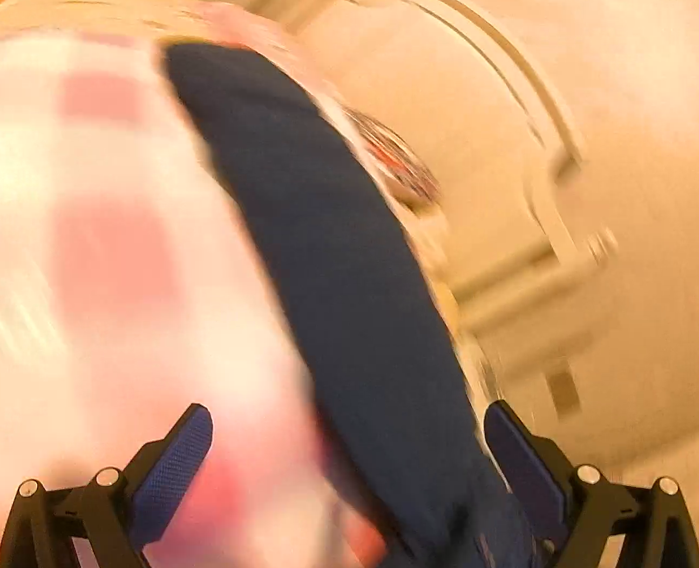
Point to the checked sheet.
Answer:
(54, 239)

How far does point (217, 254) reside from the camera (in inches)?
5.95

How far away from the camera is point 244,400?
0.134 meters

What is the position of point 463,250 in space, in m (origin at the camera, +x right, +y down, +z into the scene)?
(0.361, -0.112, 1.016)

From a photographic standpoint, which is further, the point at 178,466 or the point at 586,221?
the point at 586,221

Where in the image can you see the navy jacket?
[324,239]

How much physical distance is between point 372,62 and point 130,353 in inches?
51.87

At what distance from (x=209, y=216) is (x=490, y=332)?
105.0 cm

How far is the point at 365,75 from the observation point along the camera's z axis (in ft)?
3.585

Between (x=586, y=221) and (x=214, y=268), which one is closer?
(x=214, y=268)

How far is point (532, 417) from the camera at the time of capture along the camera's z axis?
3.216 ft

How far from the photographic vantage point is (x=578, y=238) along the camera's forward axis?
2.808ft

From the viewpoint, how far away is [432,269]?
0.850m

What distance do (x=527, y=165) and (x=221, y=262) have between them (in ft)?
3.291

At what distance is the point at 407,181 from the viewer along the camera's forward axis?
736 mm

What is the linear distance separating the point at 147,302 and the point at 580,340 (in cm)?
114.0

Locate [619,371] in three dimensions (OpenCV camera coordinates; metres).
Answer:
(0.902, 0.267, 0.806)

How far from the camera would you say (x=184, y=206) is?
147 mm
